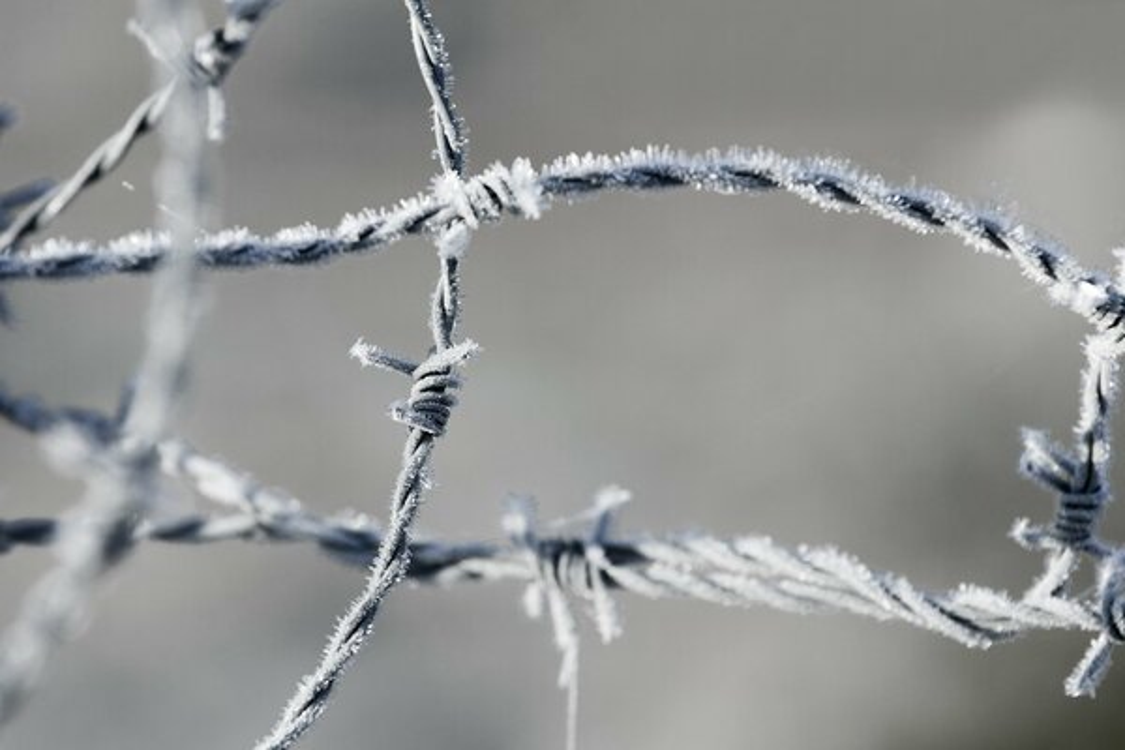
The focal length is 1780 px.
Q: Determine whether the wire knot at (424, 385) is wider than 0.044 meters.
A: No.
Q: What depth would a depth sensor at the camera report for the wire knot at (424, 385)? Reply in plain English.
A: Roughly 0.375 meters from the viewpoint.
